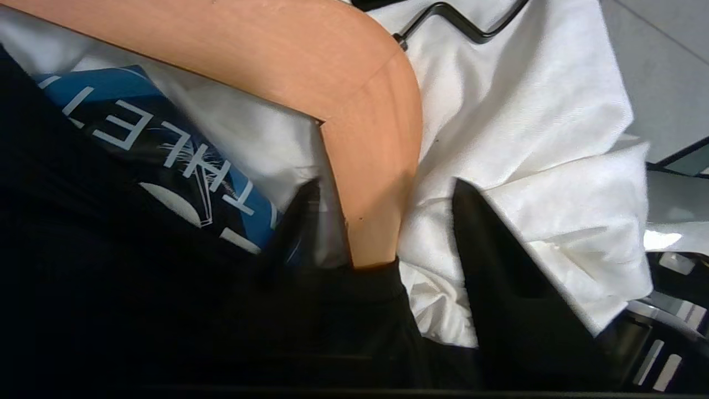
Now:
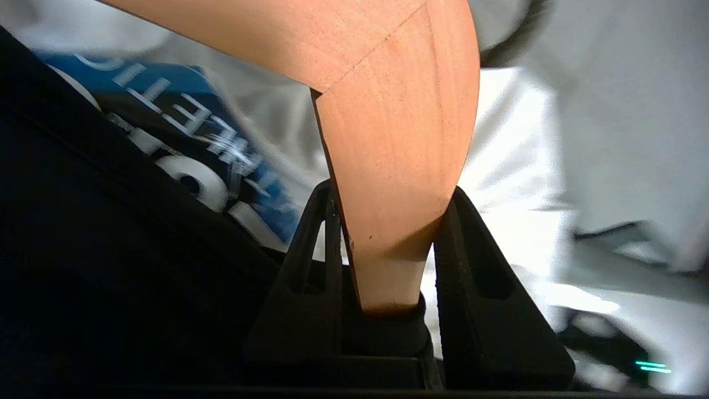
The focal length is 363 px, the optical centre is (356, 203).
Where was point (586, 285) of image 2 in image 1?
[667, 223]
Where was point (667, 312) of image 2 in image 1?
out of view
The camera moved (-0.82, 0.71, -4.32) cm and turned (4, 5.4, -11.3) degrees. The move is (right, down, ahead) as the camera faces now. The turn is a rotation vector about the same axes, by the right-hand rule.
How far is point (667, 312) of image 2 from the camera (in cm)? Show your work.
In image 1: out of view, so can't triangulate
Estimated depth ≈ 52.4 cm
